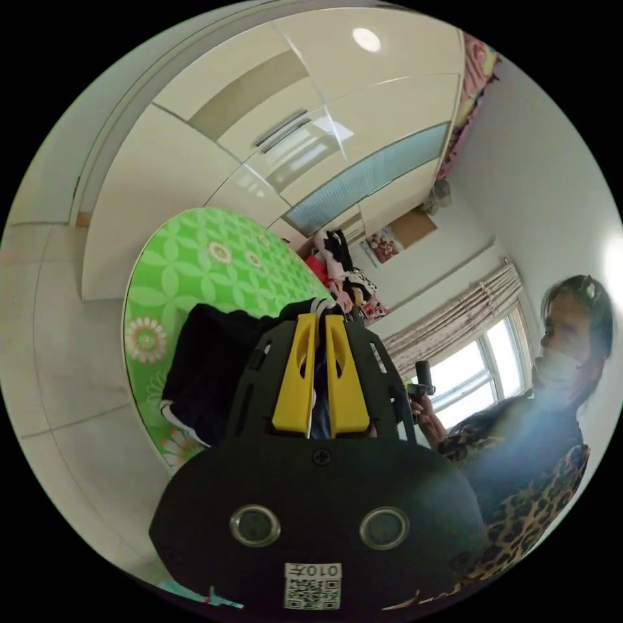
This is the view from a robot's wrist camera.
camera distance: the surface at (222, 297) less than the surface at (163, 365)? no
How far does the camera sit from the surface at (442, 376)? In this image, the depth of the surface at (442, 376) is roughly 9.8 ft.
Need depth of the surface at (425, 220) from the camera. In camera coordinates, the surface at (425, 220) has a depth of 8.3 ft.
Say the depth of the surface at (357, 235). The camera sees the surface at (357, 235) at a depth of 8.0 ft.
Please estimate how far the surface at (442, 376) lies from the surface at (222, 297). As the crow flies, the surface at (442, 376) to the surface at (222, 297) is 13.1 ft.
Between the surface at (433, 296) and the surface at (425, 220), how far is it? The distance separating the surface at (425, 220) and the surface at (433, 296) is roughly 4.4 ft.
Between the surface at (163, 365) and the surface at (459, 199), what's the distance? Measured point to point, the surface at (163, 365) and the surface at (459, 199) are 13.8 ft apart.
